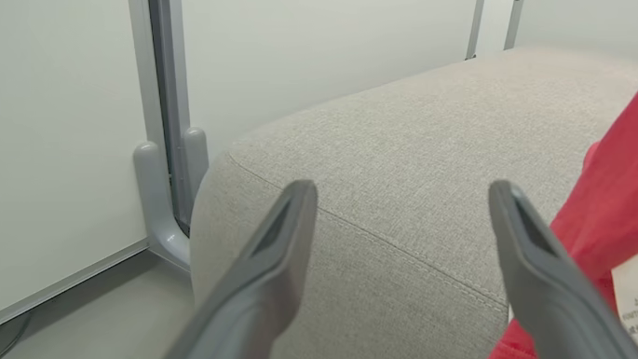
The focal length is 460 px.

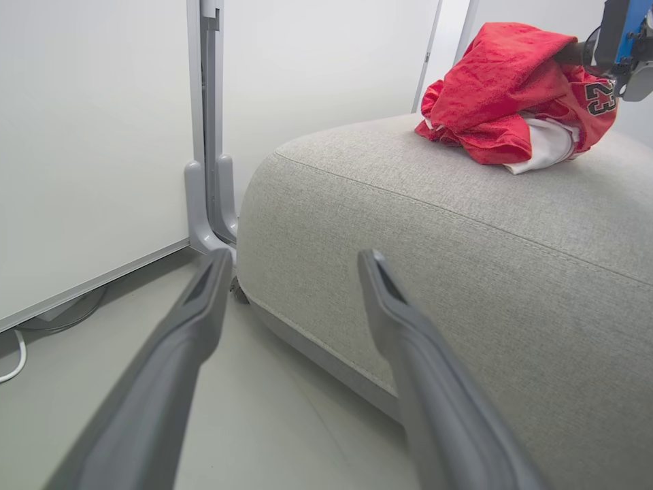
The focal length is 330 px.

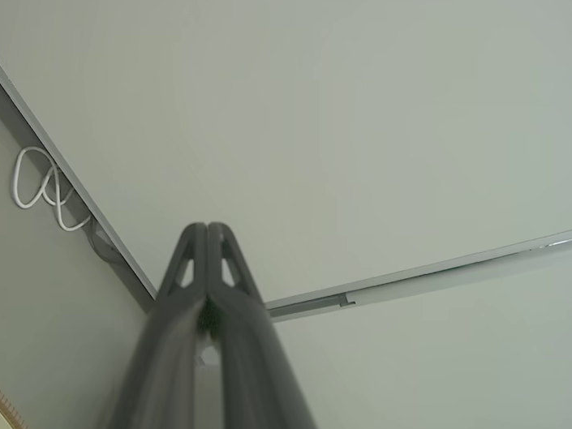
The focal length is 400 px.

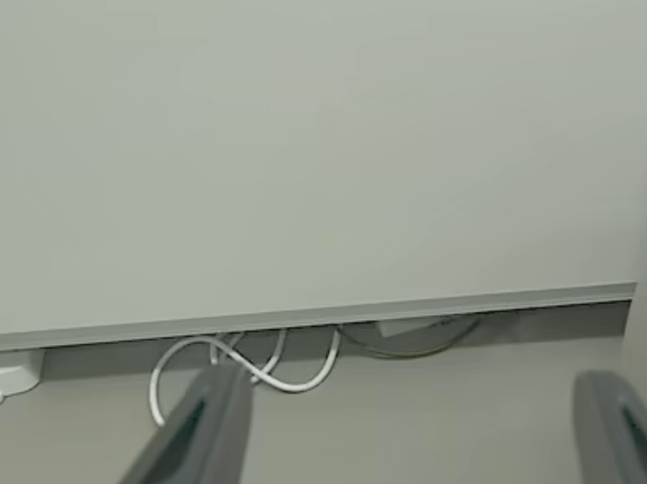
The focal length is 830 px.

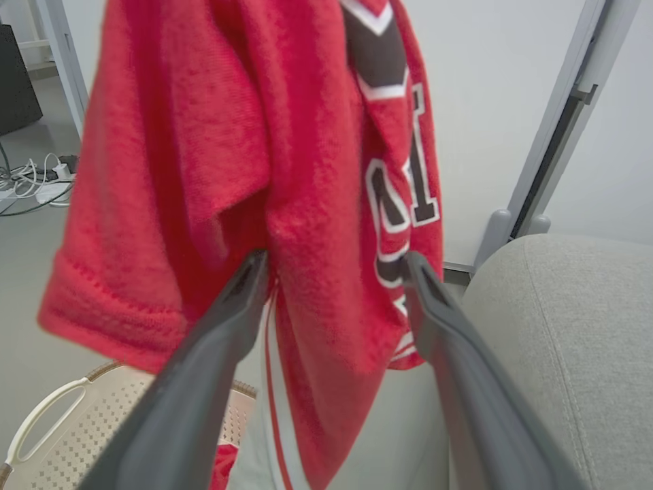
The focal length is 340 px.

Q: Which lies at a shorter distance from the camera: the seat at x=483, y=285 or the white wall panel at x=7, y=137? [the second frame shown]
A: Looks like the seat.
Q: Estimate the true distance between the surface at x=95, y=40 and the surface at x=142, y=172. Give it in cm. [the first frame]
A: That's roughly 20.1 centimetres.
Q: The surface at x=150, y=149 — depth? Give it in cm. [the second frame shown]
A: It's 53.0 centimetres away.
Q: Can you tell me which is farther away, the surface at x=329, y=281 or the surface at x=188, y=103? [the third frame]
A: That would be the surface at x=329, y=281.
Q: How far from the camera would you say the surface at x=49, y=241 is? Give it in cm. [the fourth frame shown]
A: 78.9 centimetres, roughly.
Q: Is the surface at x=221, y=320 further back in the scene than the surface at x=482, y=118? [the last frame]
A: No.
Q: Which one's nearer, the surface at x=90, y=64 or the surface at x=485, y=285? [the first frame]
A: The surface at x=485, y=285 sits closer.
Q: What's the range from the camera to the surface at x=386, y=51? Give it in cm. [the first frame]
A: Its depth is about 109.6 centimetres.
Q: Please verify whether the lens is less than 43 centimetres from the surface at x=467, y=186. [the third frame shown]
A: No.
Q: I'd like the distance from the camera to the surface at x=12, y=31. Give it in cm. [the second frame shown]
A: The camera is 32.8 centimetres from the surface at x=12, y=31.
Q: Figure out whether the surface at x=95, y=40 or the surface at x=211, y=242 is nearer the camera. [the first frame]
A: The surface at x=211, y=242 is nearer.
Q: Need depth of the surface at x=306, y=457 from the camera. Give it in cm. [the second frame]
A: The surface at x=306, y=457 sits about 42.4 centimetres away.
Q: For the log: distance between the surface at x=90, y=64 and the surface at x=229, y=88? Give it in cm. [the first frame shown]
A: It comes to 22.1 centimetres.
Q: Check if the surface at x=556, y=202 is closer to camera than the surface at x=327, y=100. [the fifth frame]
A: No.
